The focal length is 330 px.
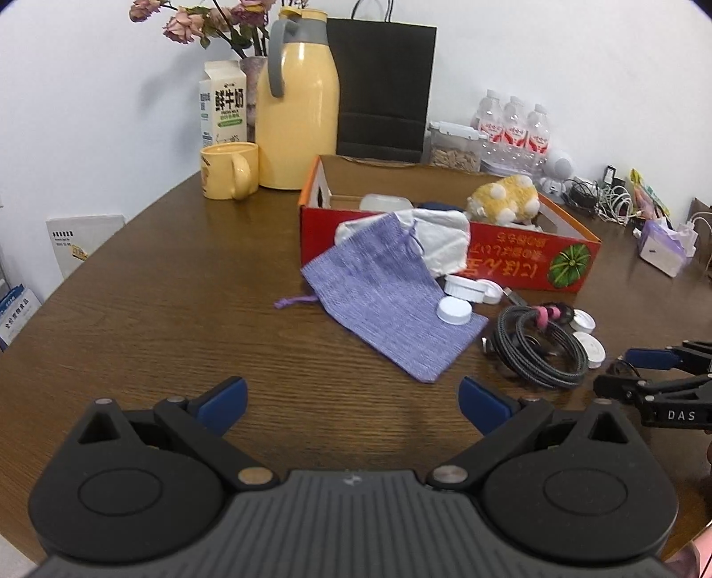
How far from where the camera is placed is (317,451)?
0.564 ft

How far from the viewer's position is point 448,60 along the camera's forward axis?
57.9 centimetres

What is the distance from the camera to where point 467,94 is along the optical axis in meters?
0.621

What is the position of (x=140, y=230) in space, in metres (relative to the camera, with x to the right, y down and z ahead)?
(-0.290, -0.090, 0.379)

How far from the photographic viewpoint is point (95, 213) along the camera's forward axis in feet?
2.597

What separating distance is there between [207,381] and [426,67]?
61.6 cm

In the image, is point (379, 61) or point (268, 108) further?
point (379, 61)

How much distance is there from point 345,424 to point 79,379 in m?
0.203

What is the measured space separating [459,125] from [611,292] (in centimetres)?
47.8

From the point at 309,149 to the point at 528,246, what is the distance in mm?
361

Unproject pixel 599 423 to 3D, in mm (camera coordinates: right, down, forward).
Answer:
(73, 38, 74)

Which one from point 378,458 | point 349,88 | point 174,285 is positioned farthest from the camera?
point 349,88

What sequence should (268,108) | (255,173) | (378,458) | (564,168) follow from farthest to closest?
1. (564,168)
2. (255,173)
3. (268,108)
4. (378,458)

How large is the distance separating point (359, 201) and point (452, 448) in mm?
393

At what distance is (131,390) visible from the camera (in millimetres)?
185

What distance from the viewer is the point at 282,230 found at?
39.1cm

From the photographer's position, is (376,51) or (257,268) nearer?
(257,268)

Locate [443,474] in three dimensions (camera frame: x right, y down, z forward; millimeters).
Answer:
(19, 37, 60)

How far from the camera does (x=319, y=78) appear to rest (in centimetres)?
43.0

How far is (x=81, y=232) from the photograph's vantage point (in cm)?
81.8

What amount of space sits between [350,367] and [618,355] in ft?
0.874

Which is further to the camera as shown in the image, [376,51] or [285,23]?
[376,51]

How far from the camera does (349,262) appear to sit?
27.1cm
